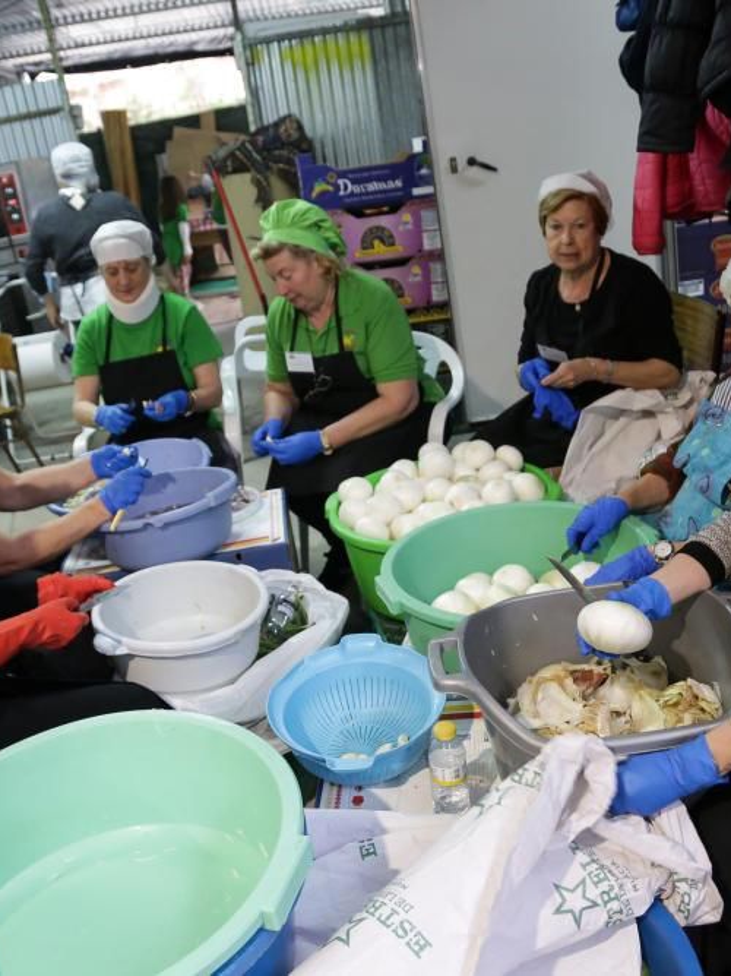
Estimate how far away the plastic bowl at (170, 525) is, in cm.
205.9
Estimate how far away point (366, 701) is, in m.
1.54
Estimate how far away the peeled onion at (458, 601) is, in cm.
173.6
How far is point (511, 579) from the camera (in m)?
1.81
